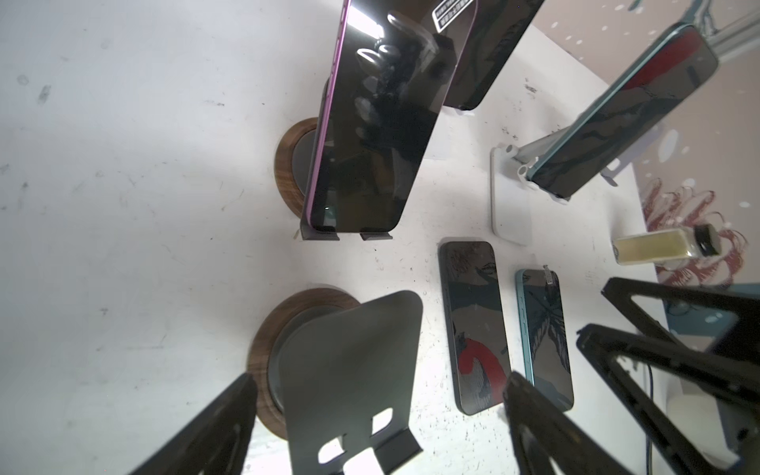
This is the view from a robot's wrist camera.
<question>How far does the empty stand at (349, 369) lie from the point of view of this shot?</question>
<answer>12 centimeters</answer>
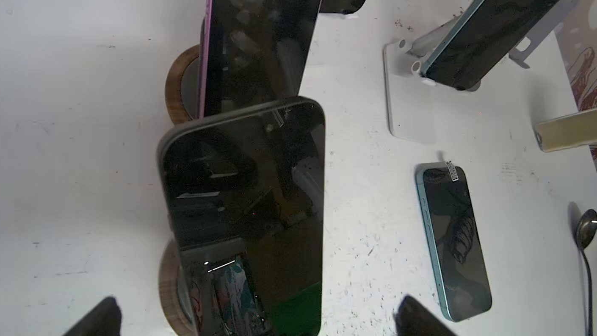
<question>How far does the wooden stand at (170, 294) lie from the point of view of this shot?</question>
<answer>20 centimeters</answer>
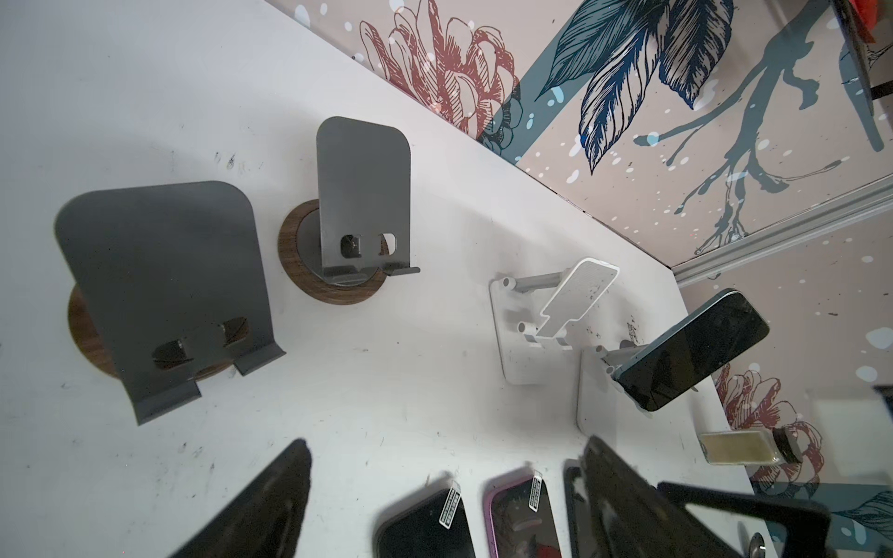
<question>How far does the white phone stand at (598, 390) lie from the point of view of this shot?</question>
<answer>40 centimeters</answer>
